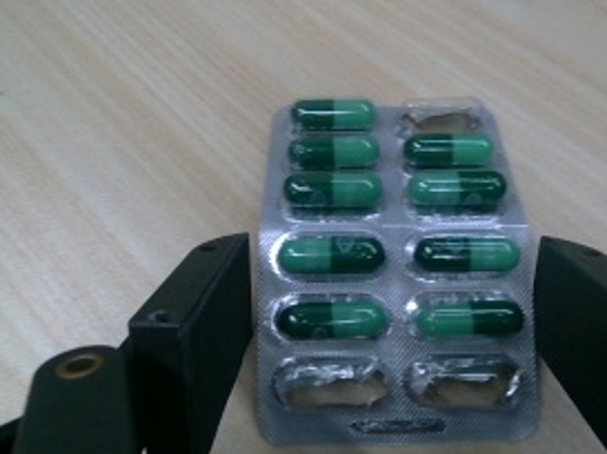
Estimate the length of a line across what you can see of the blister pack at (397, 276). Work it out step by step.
Real size ≈ 7.7 cm
Edges: (397, 107), (397, 443)
Apparent size = 443 - 107 = 336 px
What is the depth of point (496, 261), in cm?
9.7
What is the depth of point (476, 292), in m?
0.098
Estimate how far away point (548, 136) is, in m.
0.125
